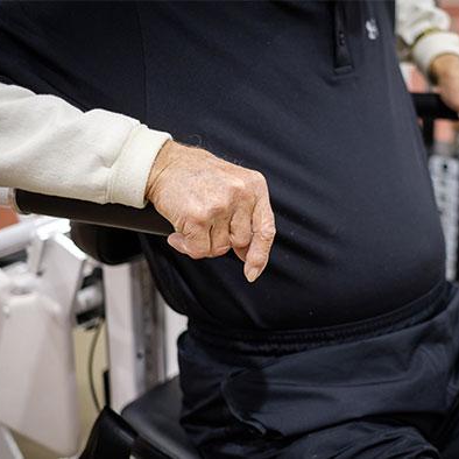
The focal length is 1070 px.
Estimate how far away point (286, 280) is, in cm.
111.1
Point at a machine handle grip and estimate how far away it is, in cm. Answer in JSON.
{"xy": [93, 212], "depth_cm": 97.5}
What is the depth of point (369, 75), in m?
1.196
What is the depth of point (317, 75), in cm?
114.4
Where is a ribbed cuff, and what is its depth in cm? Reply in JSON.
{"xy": [135, 166], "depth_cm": 94.7}
